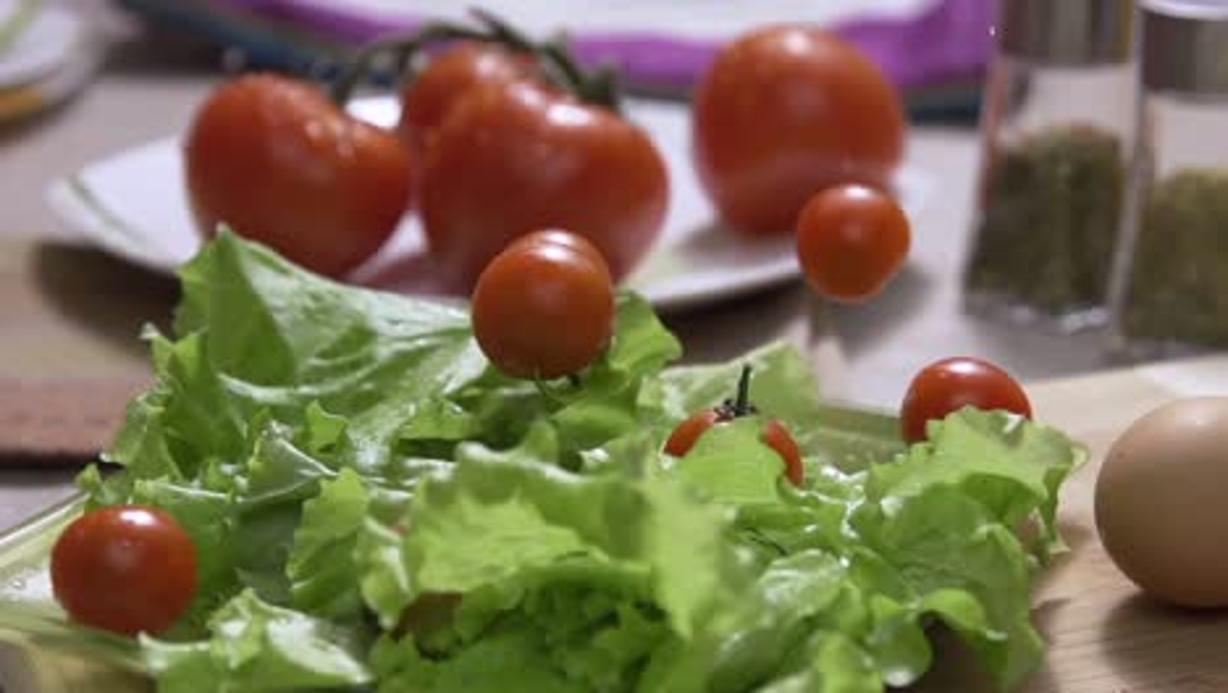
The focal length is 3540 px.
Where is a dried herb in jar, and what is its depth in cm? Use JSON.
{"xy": [1050, 221], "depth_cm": 102.2}
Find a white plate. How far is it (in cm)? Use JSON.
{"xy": [670, 271], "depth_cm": 105.1}
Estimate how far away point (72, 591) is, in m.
0.763
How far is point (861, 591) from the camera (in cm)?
76.2
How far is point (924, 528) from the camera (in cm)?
77.7
